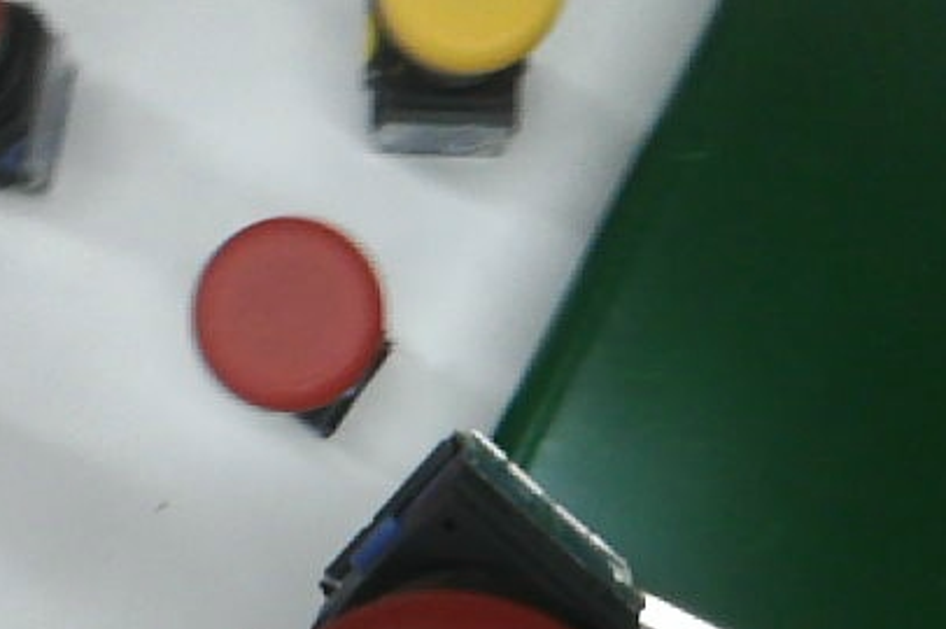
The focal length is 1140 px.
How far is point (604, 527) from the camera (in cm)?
23.5
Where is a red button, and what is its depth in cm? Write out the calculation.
Position in the image: (290, 331)
Edges: (288, 217), (288, 411)
Span in the image = 411 - 217 = 194 px
Physical span ≈ 3.8 cm
Distance from the camera = focal length × physical span / span in the image = 1140 × 3.8 / 194 = 22.3 cm
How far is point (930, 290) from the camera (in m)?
0.243
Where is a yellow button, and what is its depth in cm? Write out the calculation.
Position in the image: (462, 15)
Edges: (380, 16), (555, 16)
Span in the image = 555 - 380 = 175 px
Physical span ≈ 3.5 cm
Distance from the camera = focal length × physical span / span in the image = 1140 × 3.5 / 175 = 22.8 cm
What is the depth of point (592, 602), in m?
0.123
